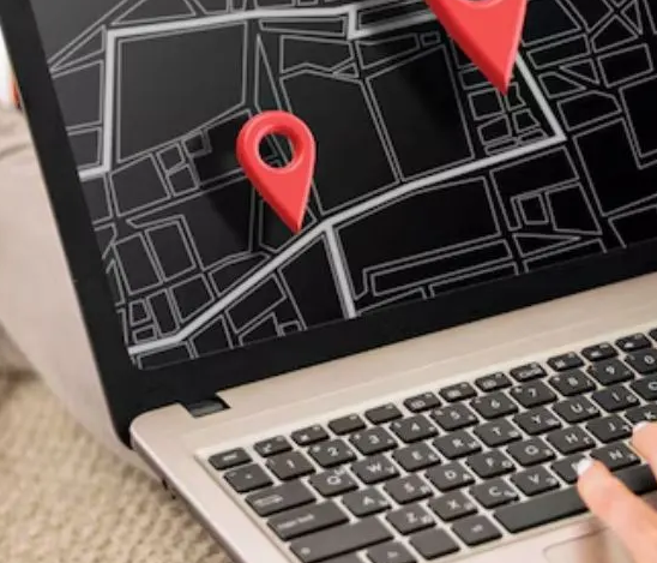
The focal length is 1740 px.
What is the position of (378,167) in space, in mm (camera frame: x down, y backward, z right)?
(-53, -810, 23)

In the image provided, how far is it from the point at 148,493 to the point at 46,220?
152mm

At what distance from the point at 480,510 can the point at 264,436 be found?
10 cm

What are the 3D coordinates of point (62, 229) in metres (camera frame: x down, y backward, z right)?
(-0.02, -0.76, -0.12)

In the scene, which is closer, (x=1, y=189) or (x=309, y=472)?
(x=309, y=472)

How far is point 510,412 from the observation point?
746 millimetres

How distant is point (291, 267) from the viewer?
0.79m

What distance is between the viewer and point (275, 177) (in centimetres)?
79

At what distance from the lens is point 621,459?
71 cm

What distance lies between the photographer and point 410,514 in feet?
2.23

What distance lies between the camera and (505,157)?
83 centimetres

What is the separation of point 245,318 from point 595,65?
0.22m

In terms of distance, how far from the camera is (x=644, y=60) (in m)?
0.86

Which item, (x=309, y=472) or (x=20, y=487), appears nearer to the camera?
(x=309, y=472)

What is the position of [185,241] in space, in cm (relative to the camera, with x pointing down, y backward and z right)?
(-2, -77, -6)

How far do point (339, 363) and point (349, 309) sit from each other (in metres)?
0.03

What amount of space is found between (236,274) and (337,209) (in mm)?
57

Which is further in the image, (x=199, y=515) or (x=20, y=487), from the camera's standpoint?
(x=20, y=487)

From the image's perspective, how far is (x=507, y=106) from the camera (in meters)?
0.83

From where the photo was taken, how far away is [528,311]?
2.72 ft

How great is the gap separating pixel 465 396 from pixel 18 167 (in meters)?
0.31
